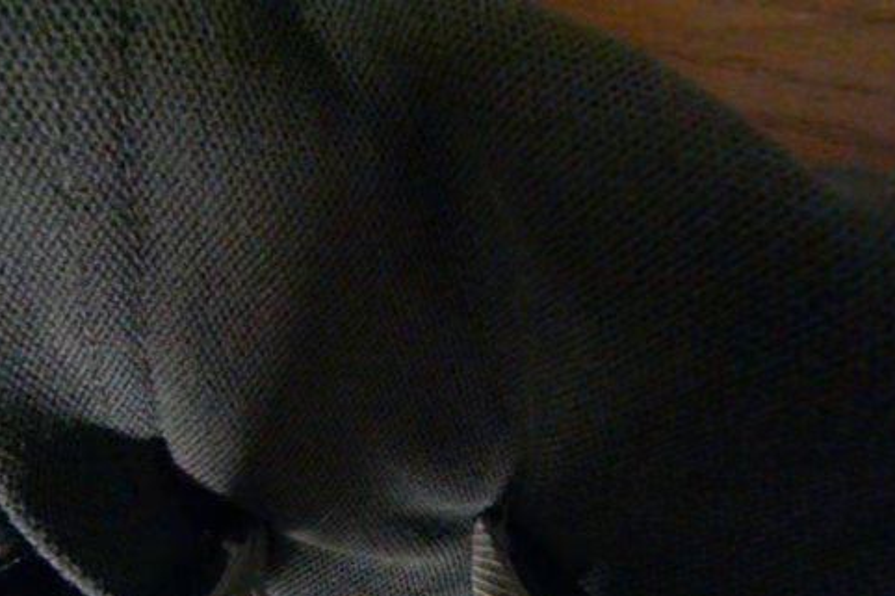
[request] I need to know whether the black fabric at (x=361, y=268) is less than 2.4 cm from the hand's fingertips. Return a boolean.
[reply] False
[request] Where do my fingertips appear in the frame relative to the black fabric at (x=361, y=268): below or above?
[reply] Below
